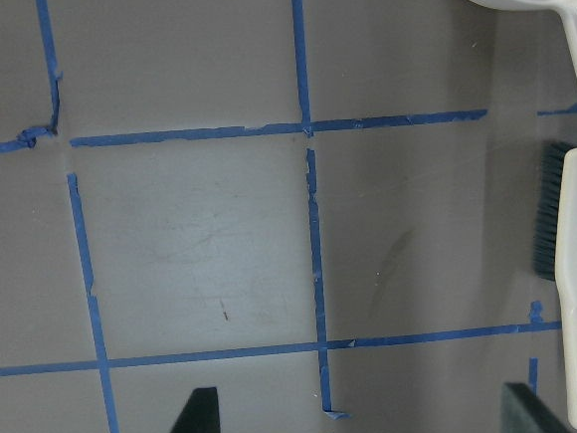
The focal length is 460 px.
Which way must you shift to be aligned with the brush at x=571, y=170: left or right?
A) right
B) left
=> A
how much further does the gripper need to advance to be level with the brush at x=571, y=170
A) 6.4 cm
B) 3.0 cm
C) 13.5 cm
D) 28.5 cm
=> D
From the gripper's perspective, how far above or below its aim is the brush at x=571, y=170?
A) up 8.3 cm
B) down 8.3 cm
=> A
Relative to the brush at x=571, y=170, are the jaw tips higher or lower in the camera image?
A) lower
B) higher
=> A
